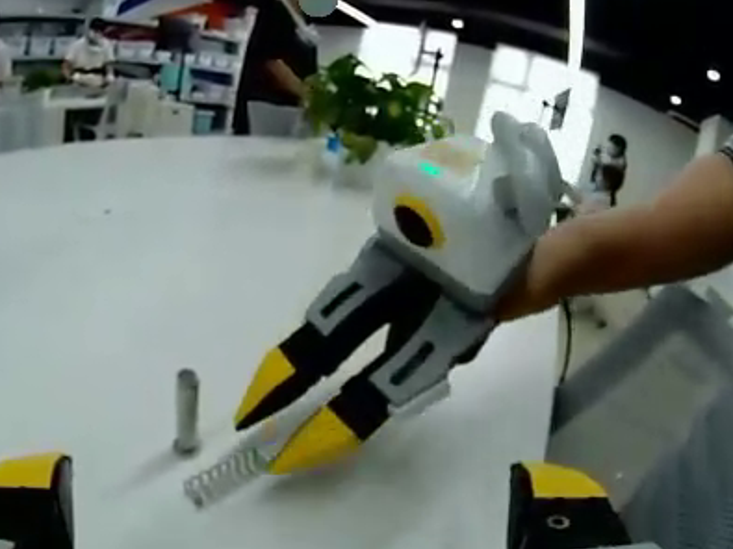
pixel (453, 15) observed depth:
4181 millimeters
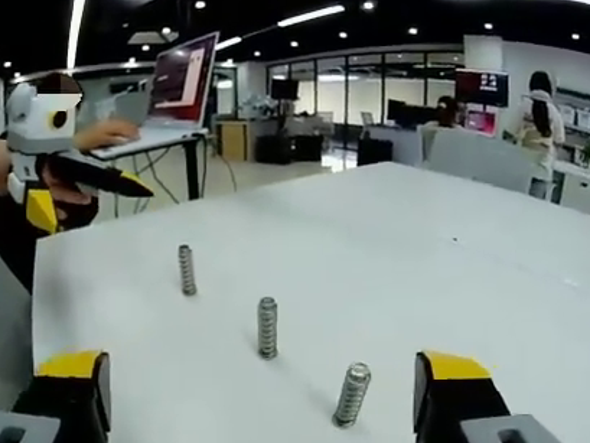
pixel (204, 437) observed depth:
160 millimeters
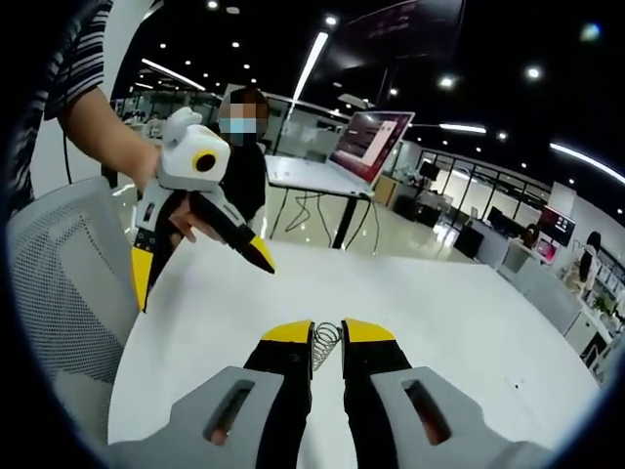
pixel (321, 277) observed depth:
394 millimeters
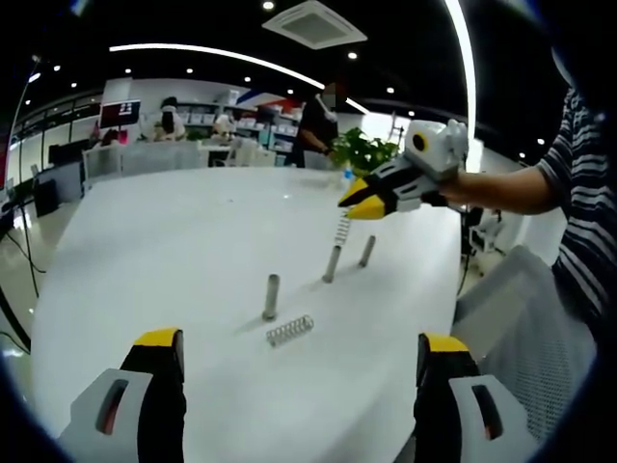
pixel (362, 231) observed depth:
524 millimeters
